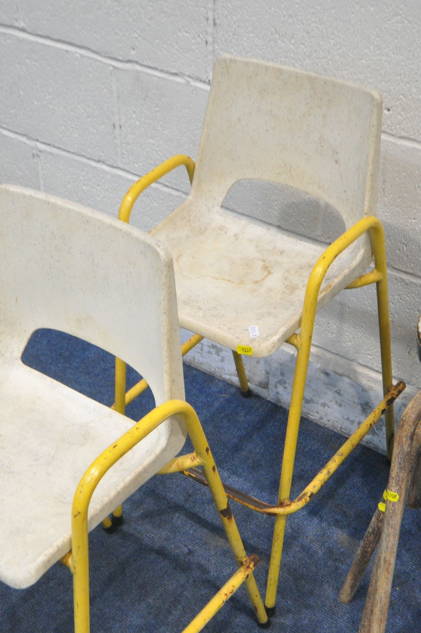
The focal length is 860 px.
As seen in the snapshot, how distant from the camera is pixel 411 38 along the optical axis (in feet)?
5.45

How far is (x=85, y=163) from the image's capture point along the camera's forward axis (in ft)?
7.60

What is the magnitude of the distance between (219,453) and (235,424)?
12 cm

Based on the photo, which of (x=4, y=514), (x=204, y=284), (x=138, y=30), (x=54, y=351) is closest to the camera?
(x=4, y=514)

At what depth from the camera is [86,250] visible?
1.29 meters

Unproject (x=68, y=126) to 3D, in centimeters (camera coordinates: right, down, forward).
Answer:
(-37, -49, 229)

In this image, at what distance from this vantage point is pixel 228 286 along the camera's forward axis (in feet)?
5.44

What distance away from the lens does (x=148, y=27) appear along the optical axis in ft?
6.58

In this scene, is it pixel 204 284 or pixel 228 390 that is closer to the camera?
pixel 204 284

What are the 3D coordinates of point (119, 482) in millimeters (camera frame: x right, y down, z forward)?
(-131, 241, 1229)

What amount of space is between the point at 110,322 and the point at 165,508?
2.47 feet

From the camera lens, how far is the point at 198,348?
2341 millimetres

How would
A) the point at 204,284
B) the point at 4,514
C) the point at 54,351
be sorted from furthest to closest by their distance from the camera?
the point at 54,351
the point at 204,284
the point at 4,514

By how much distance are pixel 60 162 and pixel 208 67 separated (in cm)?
59

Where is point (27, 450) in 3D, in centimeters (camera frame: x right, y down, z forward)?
(-29, 21, 135)

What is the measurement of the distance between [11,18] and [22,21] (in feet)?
0.14

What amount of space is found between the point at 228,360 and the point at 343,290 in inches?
22.8

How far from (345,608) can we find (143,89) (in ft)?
4.13

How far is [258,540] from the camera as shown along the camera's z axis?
1.85m

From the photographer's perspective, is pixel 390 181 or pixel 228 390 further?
pixel 228 390

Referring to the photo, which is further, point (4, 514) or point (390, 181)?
point (390, 181)

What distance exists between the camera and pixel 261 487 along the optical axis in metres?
1.98

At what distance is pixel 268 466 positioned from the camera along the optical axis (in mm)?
2040
